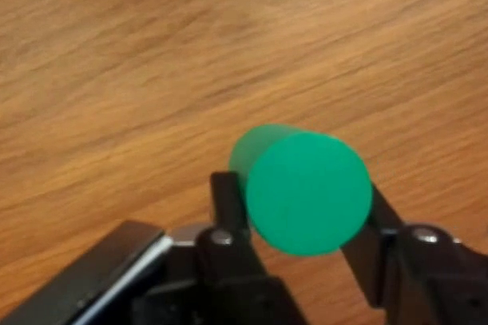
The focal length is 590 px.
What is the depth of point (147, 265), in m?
0.11
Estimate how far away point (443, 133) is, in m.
0.24
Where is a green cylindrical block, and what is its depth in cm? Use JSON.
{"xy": [306, 182], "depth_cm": 14.3}
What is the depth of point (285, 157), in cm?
14.3
